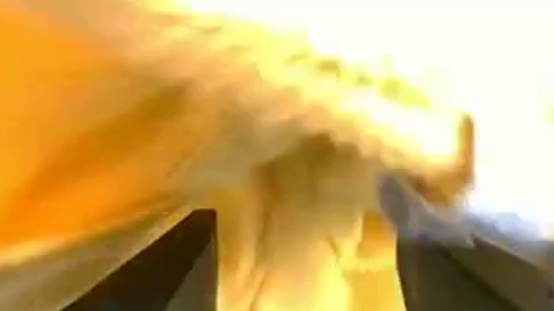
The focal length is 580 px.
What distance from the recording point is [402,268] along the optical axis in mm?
104

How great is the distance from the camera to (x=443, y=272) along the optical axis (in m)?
0.09

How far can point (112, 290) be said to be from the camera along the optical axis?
7.2 centimetres

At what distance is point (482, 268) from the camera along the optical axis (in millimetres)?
80

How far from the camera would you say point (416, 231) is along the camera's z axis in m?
0.10
